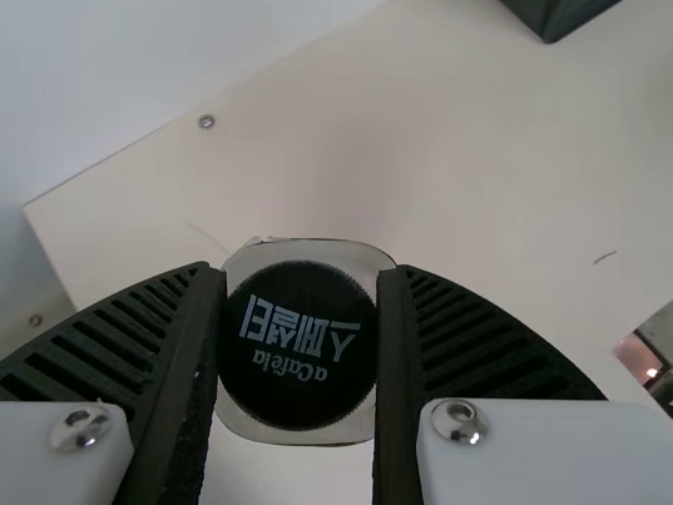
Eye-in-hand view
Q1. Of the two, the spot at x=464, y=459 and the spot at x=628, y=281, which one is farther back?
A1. spot at x=628, y=281

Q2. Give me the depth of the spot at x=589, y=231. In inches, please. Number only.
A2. 15.9

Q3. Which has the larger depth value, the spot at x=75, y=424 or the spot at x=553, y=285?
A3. spot at x=553, y=285

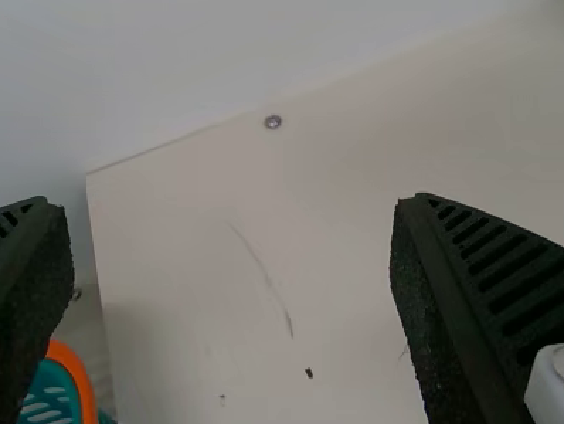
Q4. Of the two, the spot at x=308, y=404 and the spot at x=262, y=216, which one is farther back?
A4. spot at x=262, y=216

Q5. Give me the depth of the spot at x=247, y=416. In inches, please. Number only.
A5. 14.0

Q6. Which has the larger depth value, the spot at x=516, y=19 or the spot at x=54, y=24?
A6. spot at x=516, y=19

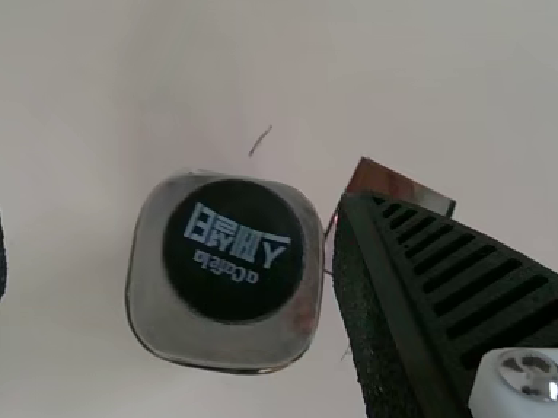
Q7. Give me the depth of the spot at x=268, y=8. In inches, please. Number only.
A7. 13.3

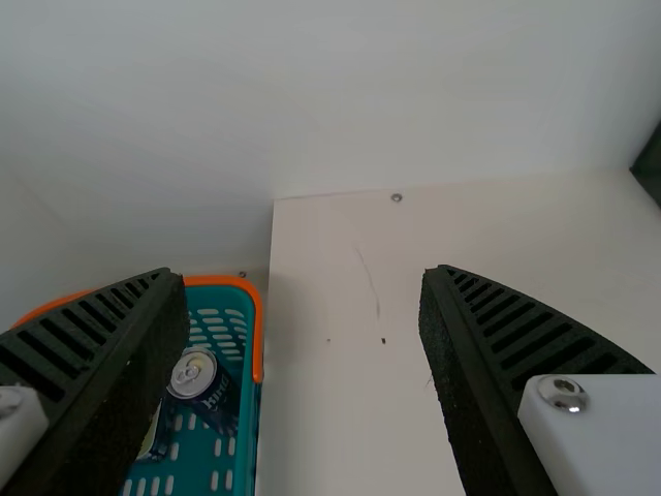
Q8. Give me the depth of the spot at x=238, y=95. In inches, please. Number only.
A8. 17.6

